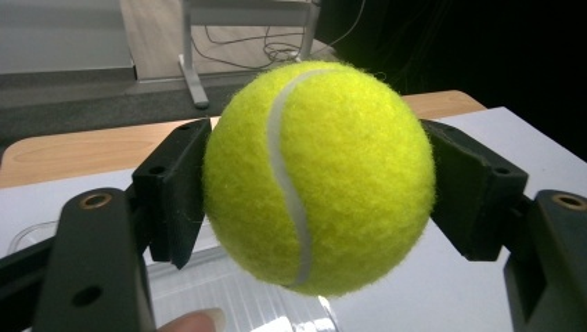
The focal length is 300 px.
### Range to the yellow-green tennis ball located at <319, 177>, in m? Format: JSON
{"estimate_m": 0.071}

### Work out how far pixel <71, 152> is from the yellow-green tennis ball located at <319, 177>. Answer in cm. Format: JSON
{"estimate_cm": 38.4}

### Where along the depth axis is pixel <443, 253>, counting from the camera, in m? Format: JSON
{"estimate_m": 0.313}

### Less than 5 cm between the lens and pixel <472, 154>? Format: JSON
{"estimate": false}

